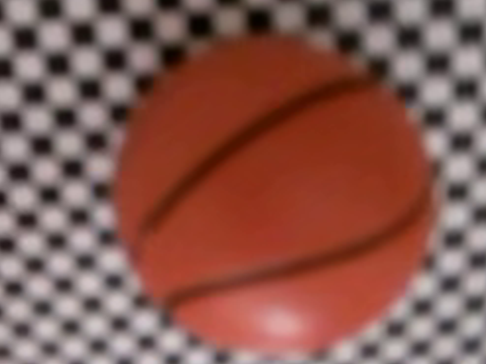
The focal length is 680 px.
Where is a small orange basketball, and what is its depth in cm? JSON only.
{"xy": [278, 199], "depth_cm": 11.2}
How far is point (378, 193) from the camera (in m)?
0.111
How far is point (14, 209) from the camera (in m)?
0.168
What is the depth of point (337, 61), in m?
0.127
